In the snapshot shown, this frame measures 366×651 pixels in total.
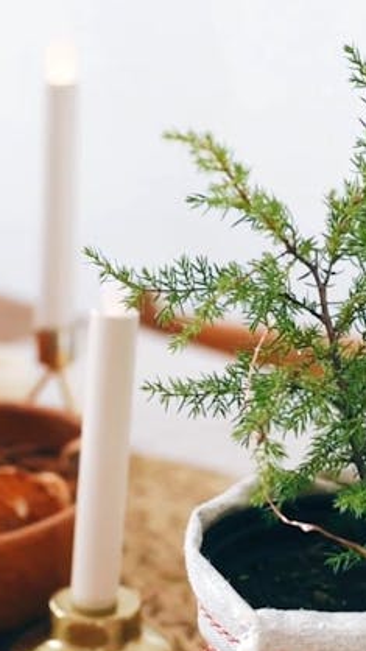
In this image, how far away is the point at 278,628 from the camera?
0.67 m

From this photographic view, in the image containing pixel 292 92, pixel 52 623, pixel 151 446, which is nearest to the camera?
pixel 52 623

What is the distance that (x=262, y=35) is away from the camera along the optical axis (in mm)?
1883

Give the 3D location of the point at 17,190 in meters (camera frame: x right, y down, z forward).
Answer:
(-0.23, -0.18, 2.30)

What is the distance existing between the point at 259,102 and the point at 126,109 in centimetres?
24

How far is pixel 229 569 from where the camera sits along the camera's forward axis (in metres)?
0.77

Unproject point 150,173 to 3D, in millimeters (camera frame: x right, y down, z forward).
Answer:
(-41, -190, 2100)

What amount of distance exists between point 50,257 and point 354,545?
0.41m

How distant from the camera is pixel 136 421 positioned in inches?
52.8

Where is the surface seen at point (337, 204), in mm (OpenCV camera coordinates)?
(63, -49, 685)

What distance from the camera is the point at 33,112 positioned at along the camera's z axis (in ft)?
7.33

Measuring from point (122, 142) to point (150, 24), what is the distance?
166mm

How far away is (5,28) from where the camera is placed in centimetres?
222

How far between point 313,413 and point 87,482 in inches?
6.9

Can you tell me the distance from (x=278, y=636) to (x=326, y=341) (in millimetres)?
127

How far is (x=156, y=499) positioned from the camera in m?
1.15

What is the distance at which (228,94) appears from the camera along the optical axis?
6.38ft

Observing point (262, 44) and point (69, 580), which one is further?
point (262, 44)

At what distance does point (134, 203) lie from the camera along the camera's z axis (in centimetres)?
214

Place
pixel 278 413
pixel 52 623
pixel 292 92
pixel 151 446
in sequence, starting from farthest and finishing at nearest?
1. pixel 292 92
2. pixel 151 446
3. pixel 52 623
4. pixel 278 413

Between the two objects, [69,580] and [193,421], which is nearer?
[69,580]

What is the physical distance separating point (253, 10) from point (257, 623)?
4.29ft

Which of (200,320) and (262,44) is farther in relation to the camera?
(262,44)
